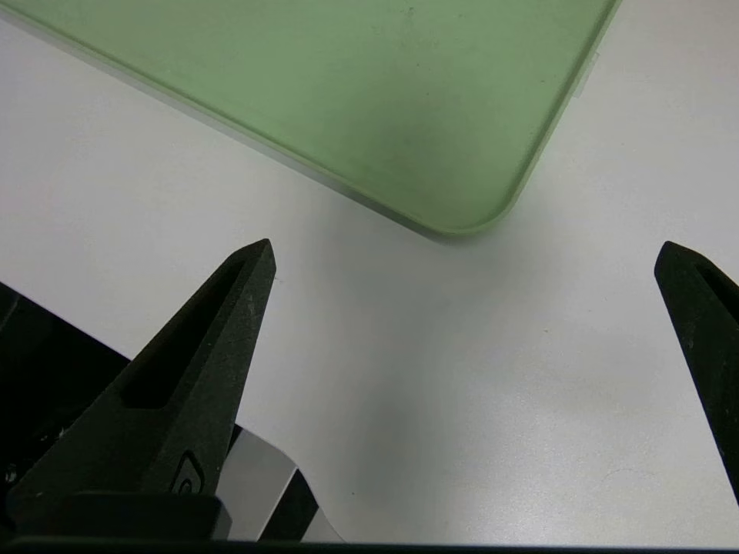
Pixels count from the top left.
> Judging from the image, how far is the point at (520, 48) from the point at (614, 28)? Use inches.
2.3 inches.
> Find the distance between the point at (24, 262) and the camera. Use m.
0.314 meters.
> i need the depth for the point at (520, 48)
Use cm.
28.5 centimeters.
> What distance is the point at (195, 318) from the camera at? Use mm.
96 millimeters.
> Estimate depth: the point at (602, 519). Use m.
0.242 meters.
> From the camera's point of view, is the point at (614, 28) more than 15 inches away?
Nope.
